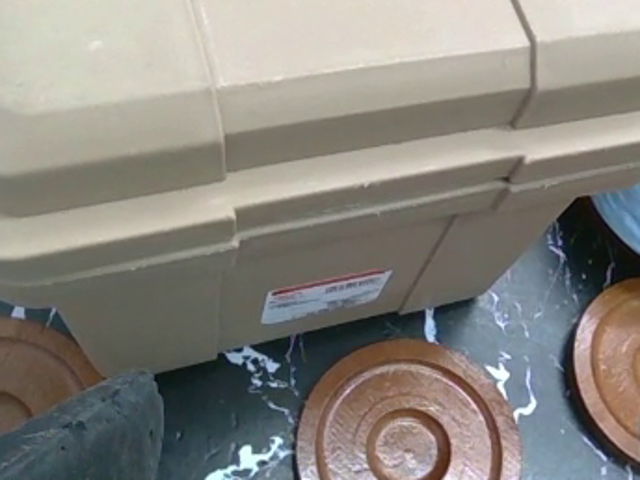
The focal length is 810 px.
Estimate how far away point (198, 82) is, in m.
0.197
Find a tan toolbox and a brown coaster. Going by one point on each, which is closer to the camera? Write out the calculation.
Tan toolbox: at (270, 60), depth ≈ 20.4 cm
Brown coaster: at (406, 440), depth ≈ 38.9 cm
Compare the depths: 20.4 < 38.9
Closer: tan toolbox
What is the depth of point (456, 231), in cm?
31.4
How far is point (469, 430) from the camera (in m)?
0.395
